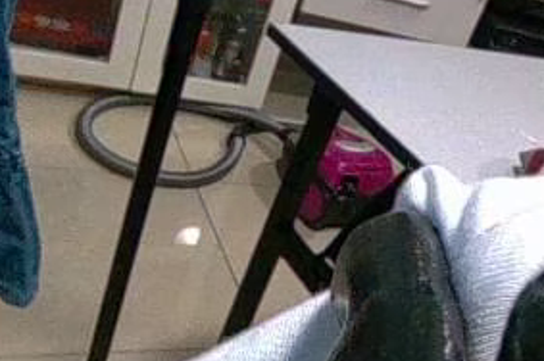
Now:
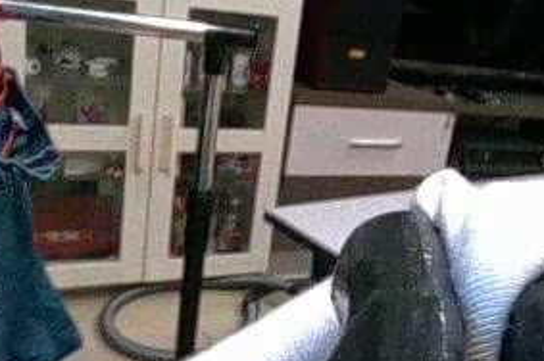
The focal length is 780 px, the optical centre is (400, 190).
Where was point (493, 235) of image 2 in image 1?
moved
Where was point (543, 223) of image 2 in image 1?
on the gripper
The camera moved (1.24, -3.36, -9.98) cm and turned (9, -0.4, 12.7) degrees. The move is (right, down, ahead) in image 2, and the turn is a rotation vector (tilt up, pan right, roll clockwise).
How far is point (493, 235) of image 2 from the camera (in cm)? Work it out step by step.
Same point in image 1: it moved, so can't triangulate
Estimated depth ≈ 8.3 cm
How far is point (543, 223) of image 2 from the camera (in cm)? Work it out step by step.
Same point in image 1: it moves with the camera, so can't triangulate
Estimated depth ≈ 8.5 cm
